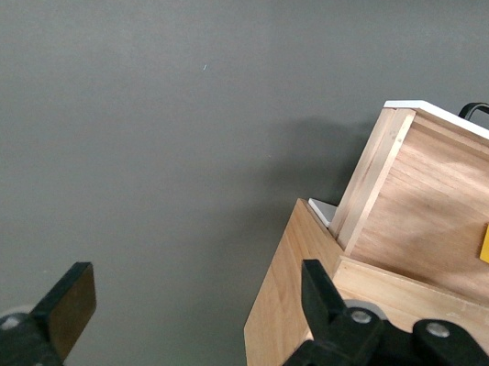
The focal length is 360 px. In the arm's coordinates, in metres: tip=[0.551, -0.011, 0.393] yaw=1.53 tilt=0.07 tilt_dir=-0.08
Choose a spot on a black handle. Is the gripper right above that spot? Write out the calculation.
Black handle: at (487, 108)
Going straight down, the gripper lands at: (216, 149)
Error right in the image ≈ 0.324 m
Error up in the image ≈ 0.065 m
Image right, in the arm's axes = (cos(yaw), sin(yaw)) = (cos(1.53), sin(1.53)) = (0.041, 0.999)
Image up, in the arm's axes = (-sin(yaw), cos(yaw)) = (-0.999, 0.041)
Move = error right × image right + error up × image up = 0.324 × (0.041, 0.999) + 0.065 × (-0.999, 0.041) = (-0.052, 0.326) m
New position = tip + move = (0.551, -0.011) + (-0.052, 0.326) = (0.499, 0.315) m
Length of the move = √((-0.052)² + 0.326²) = 0.330 m
Lined up (within 0.02 m)? 0.330 ≥ 0.02, so no
